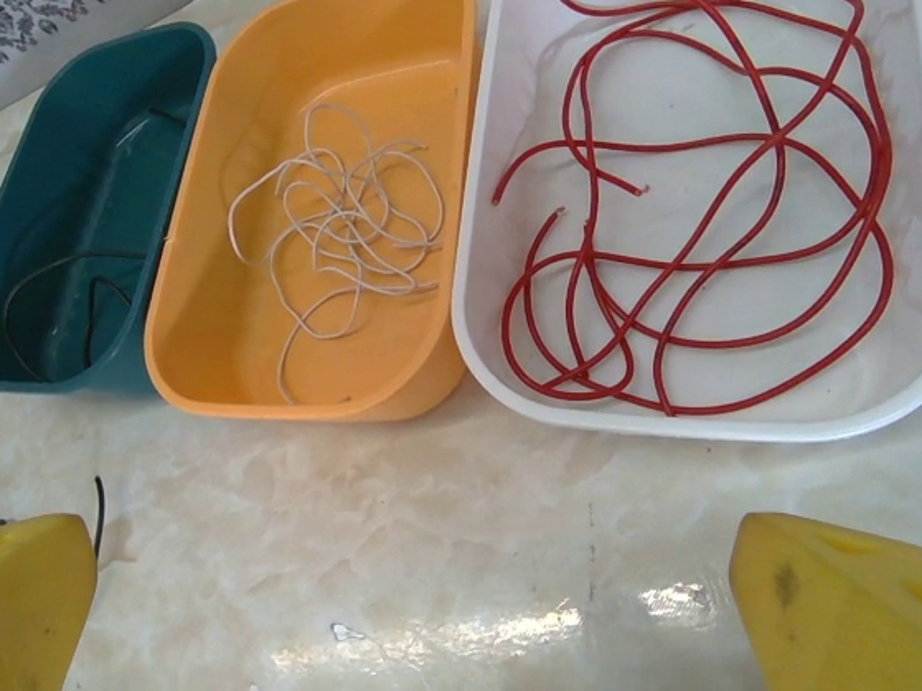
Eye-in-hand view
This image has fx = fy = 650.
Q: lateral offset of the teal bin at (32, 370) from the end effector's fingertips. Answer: Left 24.9 centimetres.
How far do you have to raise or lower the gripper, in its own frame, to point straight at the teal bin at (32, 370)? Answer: Down 15.3 centimetres.
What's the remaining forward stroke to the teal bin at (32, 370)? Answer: ~29.6 centimetres.
